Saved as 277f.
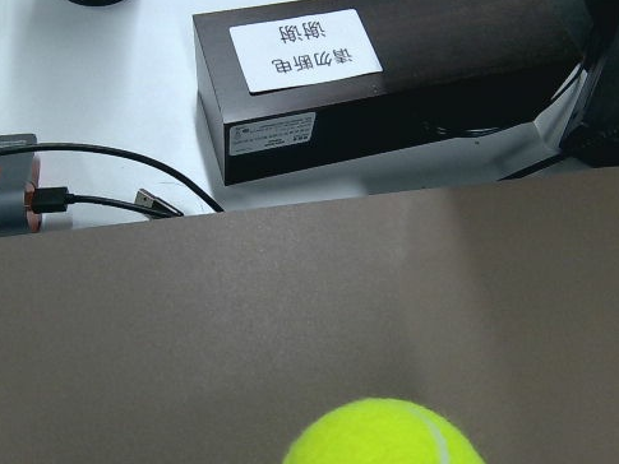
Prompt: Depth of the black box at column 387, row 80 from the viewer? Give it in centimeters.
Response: 34.3

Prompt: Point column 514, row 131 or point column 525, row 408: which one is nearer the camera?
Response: point column 525, row 408

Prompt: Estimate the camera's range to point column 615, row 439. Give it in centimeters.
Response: 23.6

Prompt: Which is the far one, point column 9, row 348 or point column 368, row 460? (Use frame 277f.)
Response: point column 9, row 348

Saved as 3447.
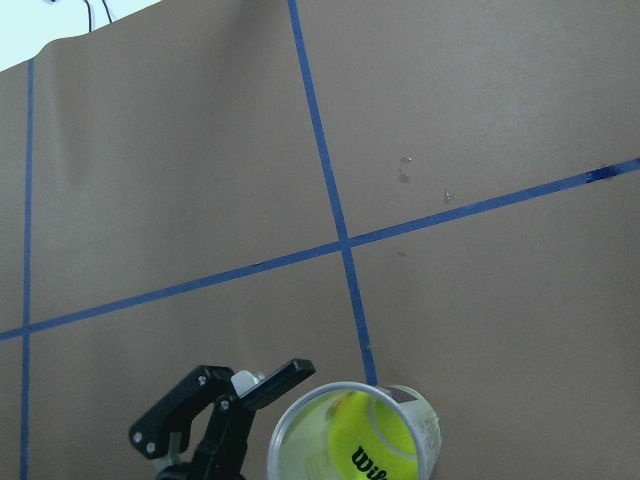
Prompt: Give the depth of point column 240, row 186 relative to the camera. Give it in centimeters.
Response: 51.9

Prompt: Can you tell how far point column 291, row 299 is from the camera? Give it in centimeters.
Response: 46.8

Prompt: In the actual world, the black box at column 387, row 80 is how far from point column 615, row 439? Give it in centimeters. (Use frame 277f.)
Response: 21.5

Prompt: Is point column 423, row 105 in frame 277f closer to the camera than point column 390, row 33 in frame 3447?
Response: yes

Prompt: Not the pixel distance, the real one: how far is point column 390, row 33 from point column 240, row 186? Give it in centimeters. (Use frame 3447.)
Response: 23.9

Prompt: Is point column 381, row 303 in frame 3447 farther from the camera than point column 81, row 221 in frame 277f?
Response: yes

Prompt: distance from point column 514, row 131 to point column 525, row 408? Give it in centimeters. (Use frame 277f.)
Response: 23.4

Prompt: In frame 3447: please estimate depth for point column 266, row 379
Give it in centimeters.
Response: 28.1

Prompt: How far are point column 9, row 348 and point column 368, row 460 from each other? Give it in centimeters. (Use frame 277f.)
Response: 14.1

